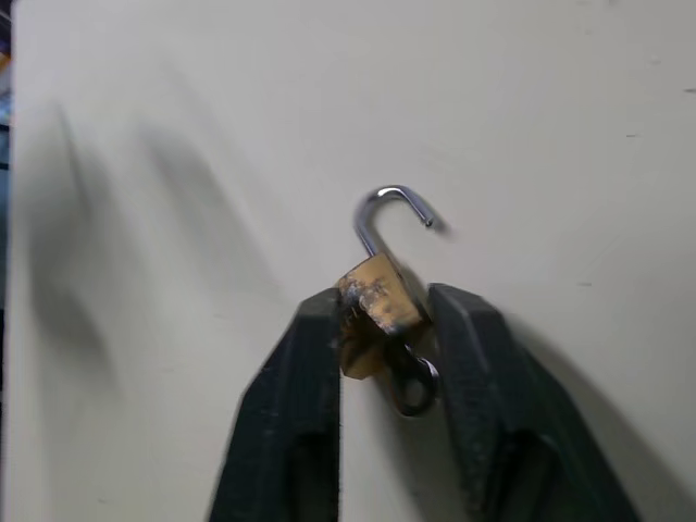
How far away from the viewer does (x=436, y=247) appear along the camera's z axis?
0.369ft

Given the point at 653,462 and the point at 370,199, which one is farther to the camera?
the point at 370,199

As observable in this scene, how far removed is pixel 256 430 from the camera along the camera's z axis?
6.4 centimetres

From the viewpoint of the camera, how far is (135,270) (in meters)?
0.171

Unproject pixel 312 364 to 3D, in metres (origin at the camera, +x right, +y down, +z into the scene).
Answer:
(-0.005, 0.017, 0.072)

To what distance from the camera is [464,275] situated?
10.7 centimetres

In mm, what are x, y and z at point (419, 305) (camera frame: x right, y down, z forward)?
(17, 10, 97)

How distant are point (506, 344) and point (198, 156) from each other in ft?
0.495

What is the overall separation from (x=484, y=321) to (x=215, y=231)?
0.109 m

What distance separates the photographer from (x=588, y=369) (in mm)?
88

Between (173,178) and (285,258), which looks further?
(173,178)

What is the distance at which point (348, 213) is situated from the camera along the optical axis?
127 millimetres

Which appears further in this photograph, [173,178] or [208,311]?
[173,178]

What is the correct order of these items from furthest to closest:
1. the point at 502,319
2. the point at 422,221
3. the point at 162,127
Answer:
the point at 162,127 > the point at 422,221 > the point at 502,319

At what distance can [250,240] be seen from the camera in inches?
5.69

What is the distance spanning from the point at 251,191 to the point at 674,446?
0.134 metres

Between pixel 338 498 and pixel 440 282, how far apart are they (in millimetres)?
58

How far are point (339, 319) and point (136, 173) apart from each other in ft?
0.521

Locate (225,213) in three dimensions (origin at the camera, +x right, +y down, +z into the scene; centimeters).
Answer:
(-4.3, -1.7, 15.6)

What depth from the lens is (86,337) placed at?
6.63 inches

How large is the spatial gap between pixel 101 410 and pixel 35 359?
2.25 inches

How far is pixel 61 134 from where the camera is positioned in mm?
260

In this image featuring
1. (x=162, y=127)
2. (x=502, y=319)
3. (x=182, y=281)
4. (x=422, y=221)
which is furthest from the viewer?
(x=162, y=127)
